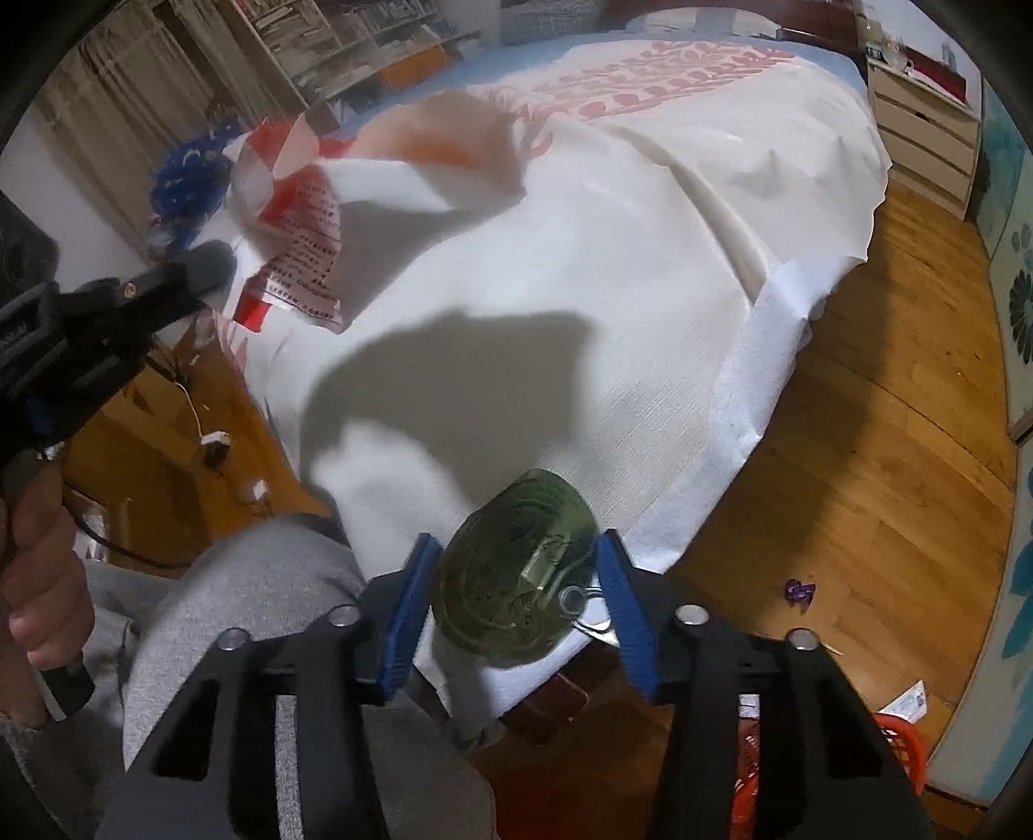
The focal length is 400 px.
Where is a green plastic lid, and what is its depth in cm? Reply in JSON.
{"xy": [514, 572], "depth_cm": 11.2}
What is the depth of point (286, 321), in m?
0.184
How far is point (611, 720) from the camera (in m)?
0.485
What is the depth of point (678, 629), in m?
0.070
